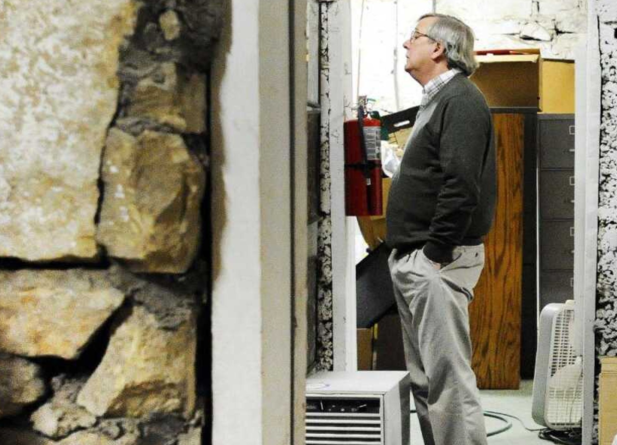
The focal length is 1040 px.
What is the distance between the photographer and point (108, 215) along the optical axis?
1365 millimetres

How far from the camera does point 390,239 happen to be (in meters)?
3.65

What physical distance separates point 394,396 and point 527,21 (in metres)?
3.29

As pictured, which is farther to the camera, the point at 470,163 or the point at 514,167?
the point at 514,167

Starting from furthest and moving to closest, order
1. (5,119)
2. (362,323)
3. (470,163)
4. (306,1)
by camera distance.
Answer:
(362,323) → (470,163) → (306,1) → (5,119)

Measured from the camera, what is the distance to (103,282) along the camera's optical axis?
1.40 meters

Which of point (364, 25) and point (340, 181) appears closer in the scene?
point (340, 181)

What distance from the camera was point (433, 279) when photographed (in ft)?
11.6

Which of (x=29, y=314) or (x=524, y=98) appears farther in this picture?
(x=524, y=98)

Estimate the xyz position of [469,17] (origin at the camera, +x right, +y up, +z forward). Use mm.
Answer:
(955, 1213, 6075)

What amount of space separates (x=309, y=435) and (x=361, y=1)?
3.42 meters

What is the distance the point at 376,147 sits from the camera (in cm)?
391

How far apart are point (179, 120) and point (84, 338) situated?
31 cm

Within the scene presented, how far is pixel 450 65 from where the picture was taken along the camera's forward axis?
367 cm

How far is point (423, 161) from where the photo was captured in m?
3.58

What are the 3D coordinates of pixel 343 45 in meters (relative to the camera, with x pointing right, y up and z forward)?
(0.13, 0.67, 3.90)

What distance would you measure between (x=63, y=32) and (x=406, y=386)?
99.0 inches

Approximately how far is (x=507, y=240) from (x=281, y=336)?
4338 mm

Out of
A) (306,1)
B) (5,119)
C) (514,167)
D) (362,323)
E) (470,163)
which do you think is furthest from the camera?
(514,167)

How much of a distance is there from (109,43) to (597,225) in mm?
2857

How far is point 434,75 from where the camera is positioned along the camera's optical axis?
3.68 m

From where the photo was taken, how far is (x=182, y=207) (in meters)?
1.37

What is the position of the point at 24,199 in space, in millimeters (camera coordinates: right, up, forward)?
(-367, 31, 1380)
